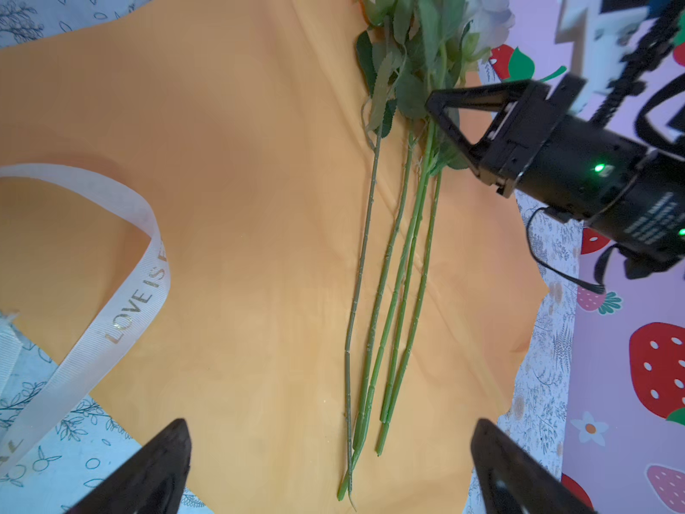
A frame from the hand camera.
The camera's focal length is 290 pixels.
<question>how far away is the point at (457, 418) from the camera in this shot</question>
<answer>374 mm</answer>
<question>How much is the distance from the point at (312, 45) to the point at (13, 50)?</question>
<answer>199 mm</answer>
<question>How far into the scene is the point at (312, 45), counting from the camera?</question>
<answer>264 mm</answer>
<question>Depth reading at the point at (364, 272)?</question>
<answer>290 mm</answer>
<question>The point at (13, 50) — depth?</question>
<answer>149 mm</answer>
<question>Measure how far the point at (457, 418) and the point at (404, 403) are from each other.</question>
<answer>109 mm</answer>
